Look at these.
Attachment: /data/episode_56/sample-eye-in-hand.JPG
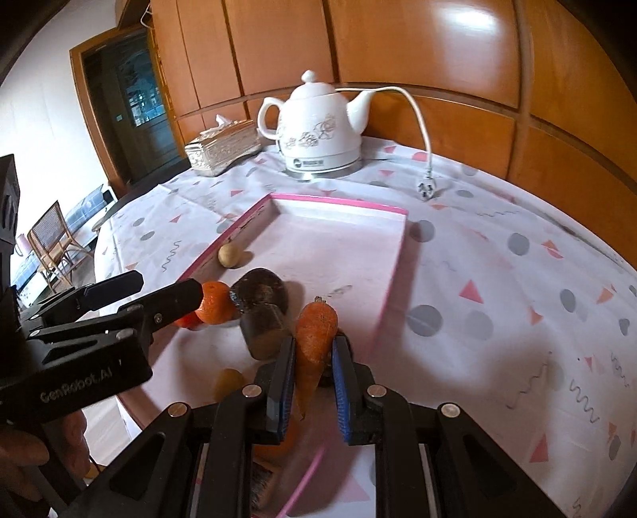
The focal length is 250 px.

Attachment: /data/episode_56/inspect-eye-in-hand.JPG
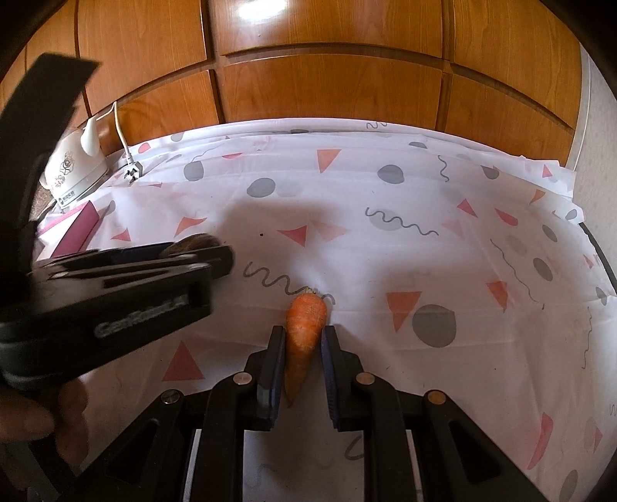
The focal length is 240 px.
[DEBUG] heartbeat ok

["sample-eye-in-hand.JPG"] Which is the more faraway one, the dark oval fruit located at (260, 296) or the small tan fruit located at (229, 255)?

the small tan fruit

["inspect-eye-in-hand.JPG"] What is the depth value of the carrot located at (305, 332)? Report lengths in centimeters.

11.4 centimeters

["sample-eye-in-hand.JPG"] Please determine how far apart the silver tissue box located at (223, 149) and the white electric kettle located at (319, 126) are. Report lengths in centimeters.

28.4 centimeters

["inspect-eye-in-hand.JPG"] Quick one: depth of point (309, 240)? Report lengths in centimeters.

17.7 centimeters

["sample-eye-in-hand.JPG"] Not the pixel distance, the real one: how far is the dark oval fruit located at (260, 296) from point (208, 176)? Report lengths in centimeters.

47.2 centimeters

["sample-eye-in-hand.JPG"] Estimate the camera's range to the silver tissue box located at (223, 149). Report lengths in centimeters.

49.5 centimeters

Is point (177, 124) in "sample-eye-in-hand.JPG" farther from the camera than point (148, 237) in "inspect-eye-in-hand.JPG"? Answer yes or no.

yes

